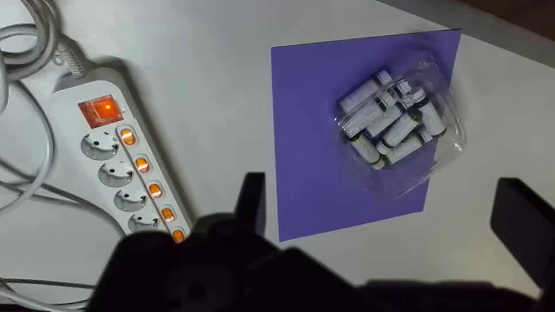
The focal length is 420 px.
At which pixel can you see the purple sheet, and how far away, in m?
(305, 123), 0.574 m

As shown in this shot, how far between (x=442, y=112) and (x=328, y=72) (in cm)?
18.7

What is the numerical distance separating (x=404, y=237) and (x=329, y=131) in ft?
0.987

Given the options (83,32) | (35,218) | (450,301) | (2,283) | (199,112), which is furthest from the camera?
(2,283)

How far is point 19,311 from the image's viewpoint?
2.148 ft

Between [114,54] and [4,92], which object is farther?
[114,54]

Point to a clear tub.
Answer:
[392,183]

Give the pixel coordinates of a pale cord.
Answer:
(50, 27)

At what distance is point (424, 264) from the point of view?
0.838 m

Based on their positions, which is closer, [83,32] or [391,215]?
[83,32]

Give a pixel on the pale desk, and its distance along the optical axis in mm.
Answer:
(207, 77), 506 mm

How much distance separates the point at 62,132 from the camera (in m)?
0.467

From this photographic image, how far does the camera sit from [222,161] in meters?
0.581

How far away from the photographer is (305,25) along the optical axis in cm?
49.4

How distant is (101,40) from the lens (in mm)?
455

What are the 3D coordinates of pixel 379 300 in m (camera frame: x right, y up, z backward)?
(0.019, -0.027, -0.081)

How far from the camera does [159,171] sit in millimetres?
526

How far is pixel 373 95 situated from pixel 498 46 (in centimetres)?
20.3

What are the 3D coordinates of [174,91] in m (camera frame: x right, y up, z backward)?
(-0.121, 0.077, -0.506)

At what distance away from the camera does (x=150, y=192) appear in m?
0.538

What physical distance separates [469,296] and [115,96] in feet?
1.416
